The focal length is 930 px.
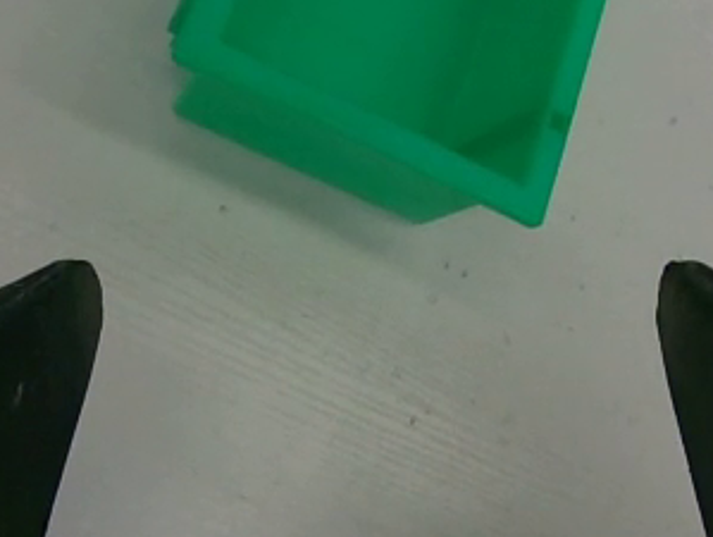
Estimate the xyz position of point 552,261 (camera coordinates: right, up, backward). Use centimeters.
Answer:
(7.9, 0.3, -37.0)

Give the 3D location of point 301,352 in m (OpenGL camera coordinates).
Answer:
(-0.019, -0.028, -0.329)

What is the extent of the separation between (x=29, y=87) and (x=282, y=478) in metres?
0.16

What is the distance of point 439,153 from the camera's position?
0.965 ft

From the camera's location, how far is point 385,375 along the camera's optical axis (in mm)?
339

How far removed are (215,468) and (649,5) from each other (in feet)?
0.90

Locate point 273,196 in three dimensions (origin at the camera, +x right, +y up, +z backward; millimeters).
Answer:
(-29, 26, -334)

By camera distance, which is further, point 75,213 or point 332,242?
point 332,242

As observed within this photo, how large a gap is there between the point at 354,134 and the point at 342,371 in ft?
0.29

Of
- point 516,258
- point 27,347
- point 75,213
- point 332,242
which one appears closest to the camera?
point 27,347

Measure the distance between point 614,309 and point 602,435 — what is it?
5.1cm

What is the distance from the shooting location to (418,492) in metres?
0.34

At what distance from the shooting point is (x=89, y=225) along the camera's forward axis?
311 millimetres

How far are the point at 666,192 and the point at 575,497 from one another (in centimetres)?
13.6

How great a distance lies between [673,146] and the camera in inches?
15.82

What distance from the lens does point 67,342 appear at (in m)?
0.14

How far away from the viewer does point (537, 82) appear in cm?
31.0

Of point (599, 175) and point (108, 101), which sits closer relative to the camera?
point (108, 101)

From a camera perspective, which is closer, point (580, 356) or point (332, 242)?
point (332, 242)

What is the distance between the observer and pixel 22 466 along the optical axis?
126 mm

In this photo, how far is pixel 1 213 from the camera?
12.00 inches

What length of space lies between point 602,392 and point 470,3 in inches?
6.67

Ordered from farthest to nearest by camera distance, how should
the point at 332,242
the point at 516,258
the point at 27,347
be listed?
the point at 516,258, the point at 332,242, the point at 27,347
